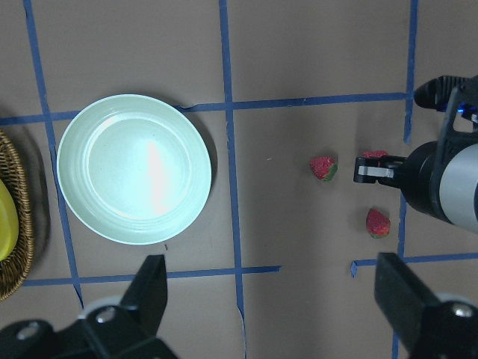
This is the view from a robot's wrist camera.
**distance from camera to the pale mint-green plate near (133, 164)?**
About 46.7 cm

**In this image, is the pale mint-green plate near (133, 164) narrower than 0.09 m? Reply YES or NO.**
NO

